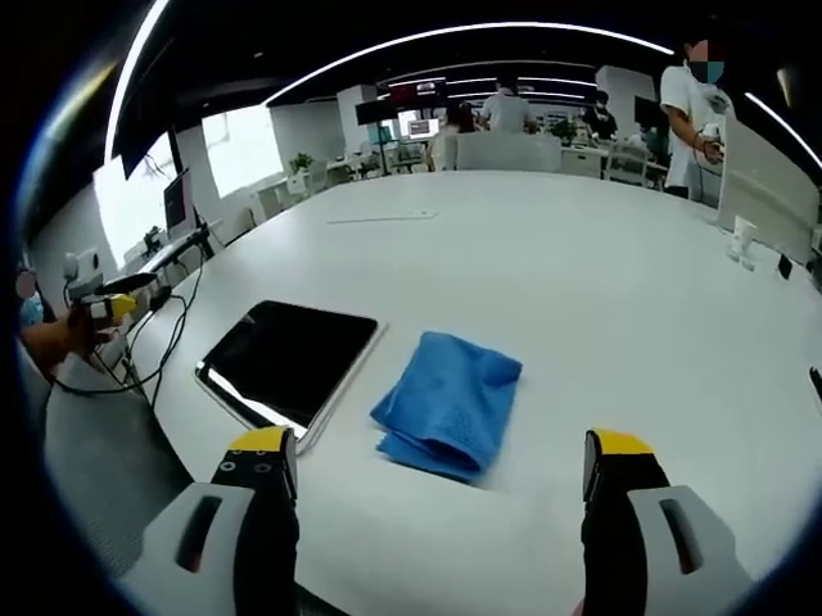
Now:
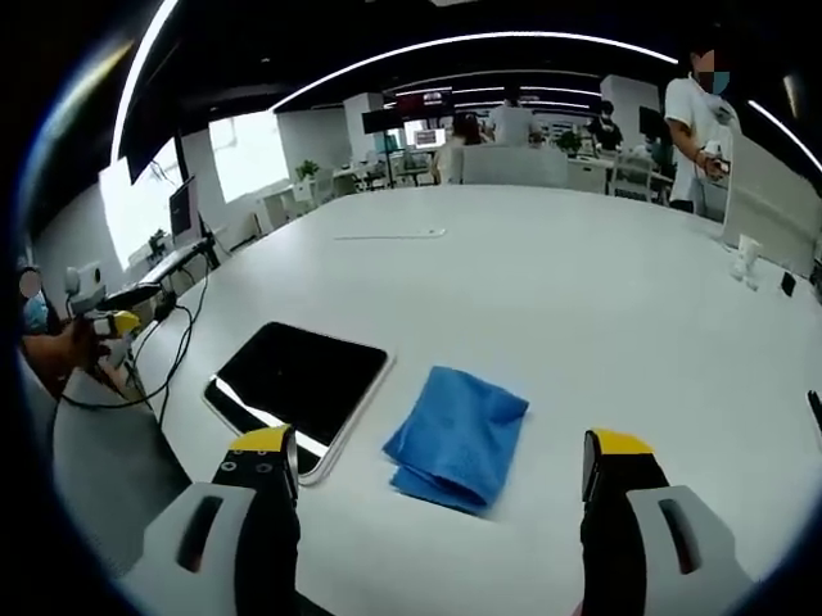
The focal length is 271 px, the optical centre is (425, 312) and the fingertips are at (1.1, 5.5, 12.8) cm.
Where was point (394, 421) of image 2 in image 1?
[383, 387]
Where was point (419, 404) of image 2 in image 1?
[409, 370]
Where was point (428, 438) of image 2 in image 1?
[418, 402]
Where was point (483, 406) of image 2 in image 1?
[476, 368]
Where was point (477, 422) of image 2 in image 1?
[470, 384]
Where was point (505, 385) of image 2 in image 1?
[497, 349]
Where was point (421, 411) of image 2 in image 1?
[411, 376]
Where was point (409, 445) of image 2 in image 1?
[397, 410]
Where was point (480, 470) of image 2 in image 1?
[474, 432]
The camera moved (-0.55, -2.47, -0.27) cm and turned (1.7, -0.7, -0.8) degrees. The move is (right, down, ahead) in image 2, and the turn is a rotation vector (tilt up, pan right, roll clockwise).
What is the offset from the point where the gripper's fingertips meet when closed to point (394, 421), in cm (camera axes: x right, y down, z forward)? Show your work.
Match in image 1: (383, 387)
Lens distortion: too large to triangulate
Depth ≈ 21.6 cm
Right of the camera ≈ -2.6 cm
Down from the camera ≈ 9.2 cm
Offset = (right, down, depth) - fingertips = (-2.6, 9.2, 21.6) - (1.1, 5.5, 12.8) = (-3.7, 3.7, 8.8) cm
Between the fingers? no
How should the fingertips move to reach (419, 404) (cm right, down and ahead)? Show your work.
Match in image 1: (409, 370)
Lens distortion: too large to triangulate
Depth ≈ 21.2 cm
Right of the camera ≈ -0.5 cm
Down from the camera ≈ 7.5 cm
Offset = (right, down, depth) - fingertips = (-0.5, 7.5, 21.2) - (1.1, 5.5, 12.8) = (-1.6, 2.0, 8.4) cm
Between the fingers? no
